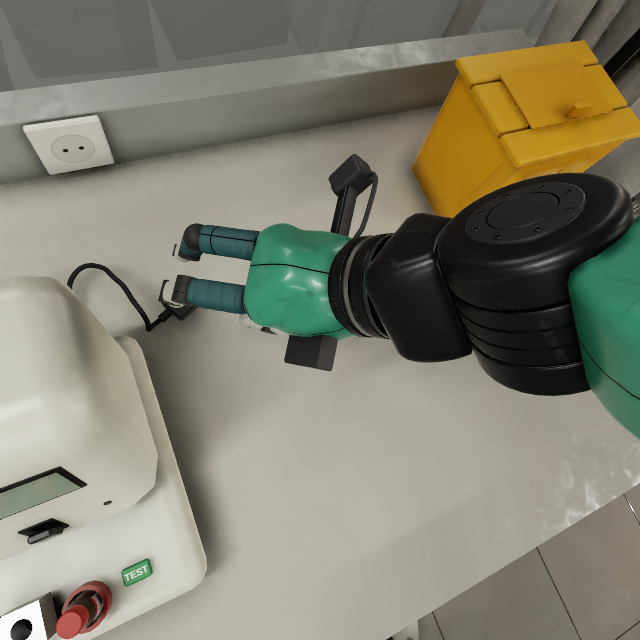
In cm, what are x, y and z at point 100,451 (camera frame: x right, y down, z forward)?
(-15.6, 9.3, 30.6)

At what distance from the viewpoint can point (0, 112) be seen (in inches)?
19.75

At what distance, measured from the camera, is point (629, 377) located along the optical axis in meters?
0.129

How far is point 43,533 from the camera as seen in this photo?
0.348m

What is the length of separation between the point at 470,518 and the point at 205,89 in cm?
66.5

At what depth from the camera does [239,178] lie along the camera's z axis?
0.657 metres

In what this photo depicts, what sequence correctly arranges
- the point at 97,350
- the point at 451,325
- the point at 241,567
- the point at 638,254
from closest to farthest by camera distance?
the point at 638,254 → the point at 451,325 → the point at 97,350 → the point at 241,567

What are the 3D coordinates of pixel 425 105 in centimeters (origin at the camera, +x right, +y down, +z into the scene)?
(19.0, -38.6, 77.7)

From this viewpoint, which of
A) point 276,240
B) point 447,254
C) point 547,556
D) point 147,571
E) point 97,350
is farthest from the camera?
point 547,556

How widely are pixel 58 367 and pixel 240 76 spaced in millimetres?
487

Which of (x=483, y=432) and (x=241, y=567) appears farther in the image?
(x=483, y=432)

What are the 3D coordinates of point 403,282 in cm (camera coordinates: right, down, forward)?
(3.8, -1.7, 19.6)

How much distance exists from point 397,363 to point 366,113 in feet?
1.414

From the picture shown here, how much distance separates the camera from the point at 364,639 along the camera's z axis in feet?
1.622

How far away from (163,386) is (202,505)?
150 millimetres

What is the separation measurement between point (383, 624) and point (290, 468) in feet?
0.676

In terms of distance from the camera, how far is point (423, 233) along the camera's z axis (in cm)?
20.6

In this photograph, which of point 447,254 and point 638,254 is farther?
point 447,254

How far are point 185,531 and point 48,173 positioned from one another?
49.9 cm

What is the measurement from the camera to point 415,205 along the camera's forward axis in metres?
0.710

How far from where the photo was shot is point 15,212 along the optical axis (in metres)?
0.569

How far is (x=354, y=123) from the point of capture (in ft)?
2.426

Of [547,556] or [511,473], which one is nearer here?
[511,473]
